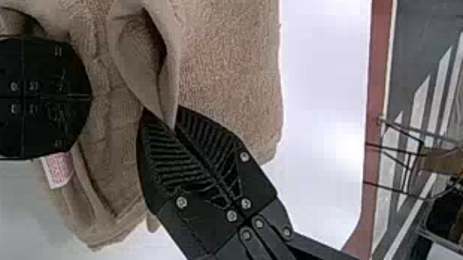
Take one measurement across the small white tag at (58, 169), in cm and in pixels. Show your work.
True size ~ 1.5 cm
Edges: (45, 174), (72, 166)
Size in the image = sqrt((72 - 45)**2 + (174 - 166)**2) = 28 px
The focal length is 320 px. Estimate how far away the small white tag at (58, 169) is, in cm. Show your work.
Depth = focal length * true size / size in the image = 320 * 1.5 / 28 = 17.1 cm
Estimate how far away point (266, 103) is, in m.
0.26
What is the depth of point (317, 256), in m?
0.16
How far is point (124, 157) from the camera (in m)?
0.21
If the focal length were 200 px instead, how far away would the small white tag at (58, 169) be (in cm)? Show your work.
Depth = focal length * true size / size in the image = 200 * 1.5 / 28 = 10.7 cm
